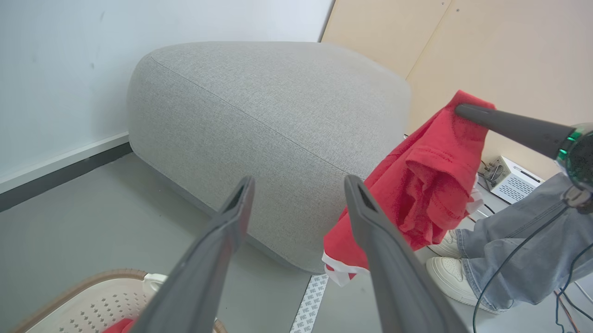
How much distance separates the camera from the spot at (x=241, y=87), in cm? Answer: 39.7 cm
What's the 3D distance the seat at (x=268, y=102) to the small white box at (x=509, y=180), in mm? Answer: 1394 mm
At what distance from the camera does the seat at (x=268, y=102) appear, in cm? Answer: 39.0 cm
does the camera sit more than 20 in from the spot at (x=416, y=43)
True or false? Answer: true
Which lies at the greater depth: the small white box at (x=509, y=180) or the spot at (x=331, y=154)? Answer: the small white box at (x=509, y=180)
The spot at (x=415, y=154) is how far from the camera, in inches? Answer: 7.8 in
